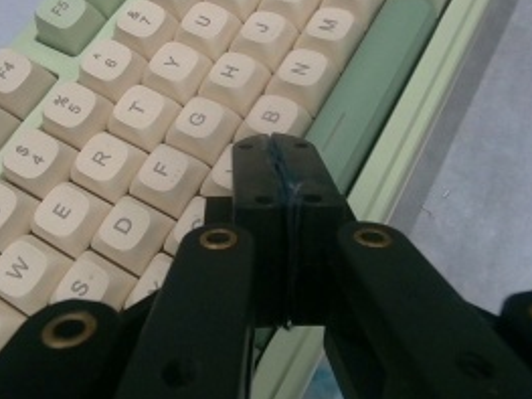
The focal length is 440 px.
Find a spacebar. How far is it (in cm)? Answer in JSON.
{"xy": [371, 84], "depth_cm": 12.7}
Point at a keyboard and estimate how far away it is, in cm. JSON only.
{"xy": [179, 53], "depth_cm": 13.9}
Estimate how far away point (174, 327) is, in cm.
5.8
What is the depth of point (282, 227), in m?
0.085
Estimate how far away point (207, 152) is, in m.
0.126
